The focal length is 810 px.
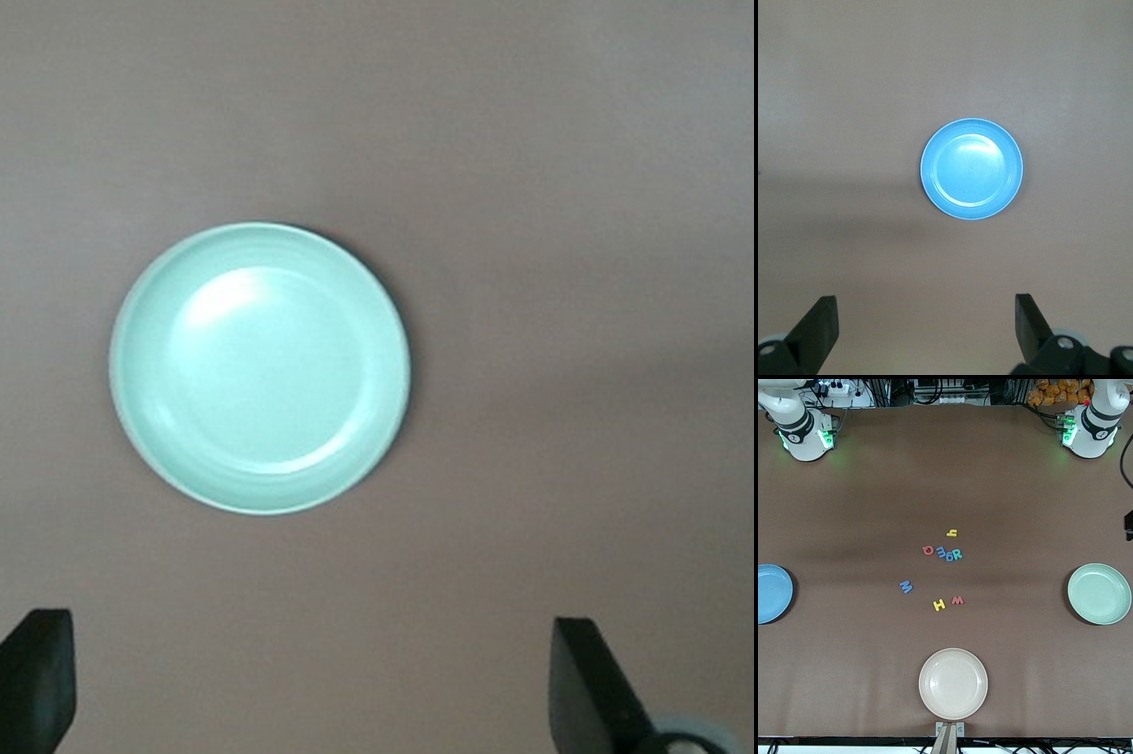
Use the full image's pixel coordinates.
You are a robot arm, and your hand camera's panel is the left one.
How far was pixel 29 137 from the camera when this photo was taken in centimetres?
54.8

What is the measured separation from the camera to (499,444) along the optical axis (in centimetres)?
58.1

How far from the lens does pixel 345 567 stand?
597mm

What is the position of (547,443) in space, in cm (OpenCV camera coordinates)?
(12.1, 4.6, 58.0)

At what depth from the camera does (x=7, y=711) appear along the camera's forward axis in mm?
125

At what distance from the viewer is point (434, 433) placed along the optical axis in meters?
0.58

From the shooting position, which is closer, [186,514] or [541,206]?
[541,206]

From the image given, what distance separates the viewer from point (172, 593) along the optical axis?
23.68 inches

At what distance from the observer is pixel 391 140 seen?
547 mm

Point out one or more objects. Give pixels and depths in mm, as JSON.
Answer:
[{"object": "green plate", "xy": [258, 365], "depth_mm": 566}]

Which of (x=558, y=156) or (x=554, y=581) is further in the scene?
(x=554, y=581)

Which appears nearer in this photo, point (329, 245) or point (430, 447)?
point (329, 245)

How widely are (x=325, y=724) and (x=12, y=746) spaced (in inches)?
20.93

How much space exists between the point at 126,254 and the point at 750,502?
0.48 m

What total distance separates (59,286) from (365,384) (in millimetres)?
226

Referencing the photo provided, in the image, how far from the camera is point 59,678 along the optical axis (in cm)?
14.6

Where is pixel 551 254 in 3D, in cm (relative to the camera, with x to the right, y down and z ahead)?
(12.0, -8.5, 55.8)

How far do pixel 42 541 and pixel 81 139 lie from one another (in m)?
0.29
